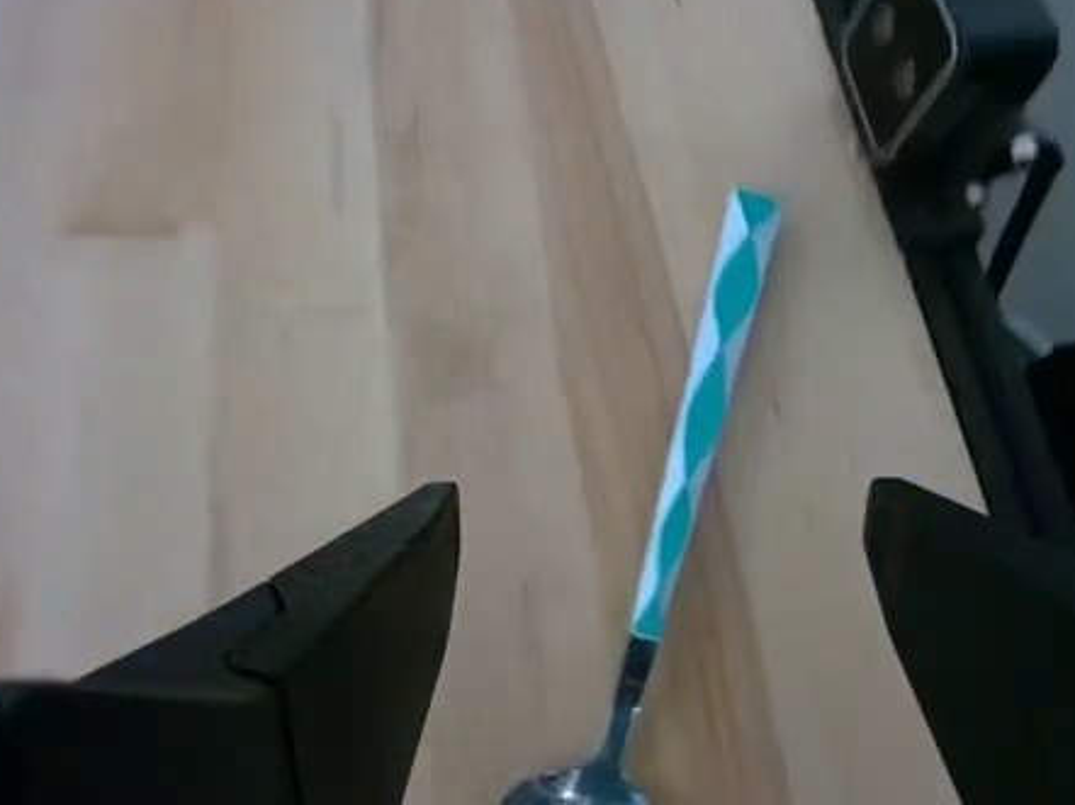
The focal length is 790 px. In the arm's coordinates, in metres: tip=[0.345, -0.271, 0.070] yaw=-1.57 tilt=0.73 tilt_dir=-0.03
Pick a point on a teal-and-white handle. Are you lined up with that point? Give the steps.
Teal-and-white handle: at (699, 412)
Where the gripper would land if lowered straight down: (625, 587)
Error right in the picture: about 0.018 m
Error up in the picture: about 0.042 m
Picture right, in the arm's axes = (cos(yaw), sin(yaw)) = (cos(-1.57), sin(-1.57)) = (0.001, -1.000)
Picture up, in the arm's axes = (-sin(yaw), cos(yaw)) = (1.000, 0.001)
Move = error right * picture right + error up * picture up = 0.018 * (0.001, -1.000) + 0.042 * (1.000, 0.001) = (0.042, -0.018) m
Goal = tip + move = (0.345, -0.271) + (0.042, -0.018) = (0.387, -0.289) m
Length of the move = sqrt(0.042^2 + (-0.018)^2) = 0.046 m
Lined up (within 0.02 m)? 0.046 >= 0.02, so no
